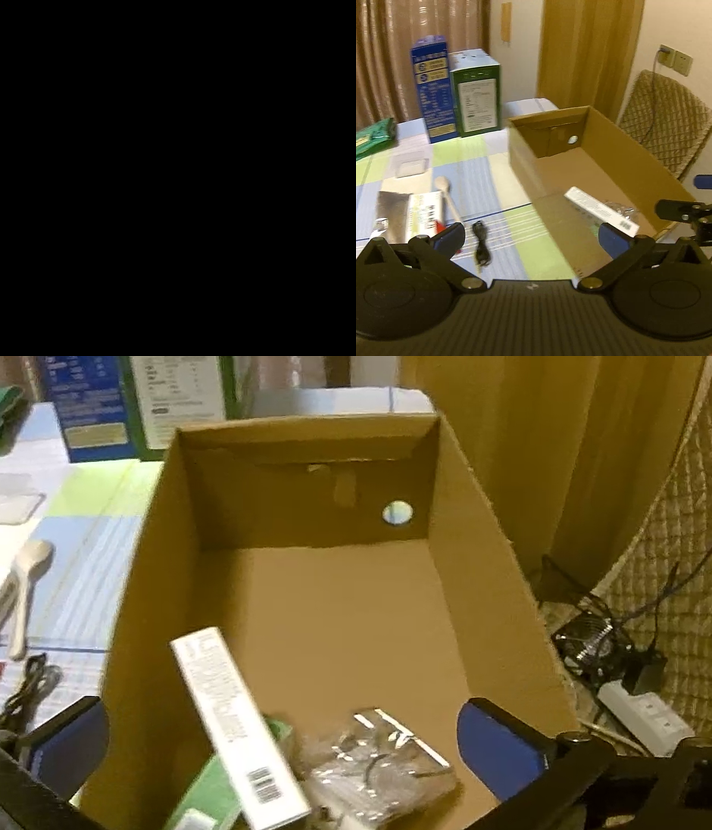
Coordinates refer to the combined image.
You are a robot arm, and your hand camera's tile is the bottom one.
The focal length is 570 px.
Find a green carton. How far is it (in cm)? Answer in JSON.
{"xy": [209, 801], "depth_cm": 27.7}
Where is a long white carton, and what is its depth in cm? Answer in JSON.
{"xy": [240, 734], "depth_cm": 26.5}
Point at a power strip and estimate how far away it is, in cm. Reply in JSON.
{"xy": [642, 711], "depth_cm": 65.3}
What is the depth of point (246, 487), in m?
0.467
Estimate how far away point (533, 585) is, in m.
0.940
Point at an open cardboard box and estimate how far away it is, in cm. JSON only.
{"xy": [498, 566], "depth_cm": 32.0}
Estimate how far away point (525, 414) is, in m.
0.757
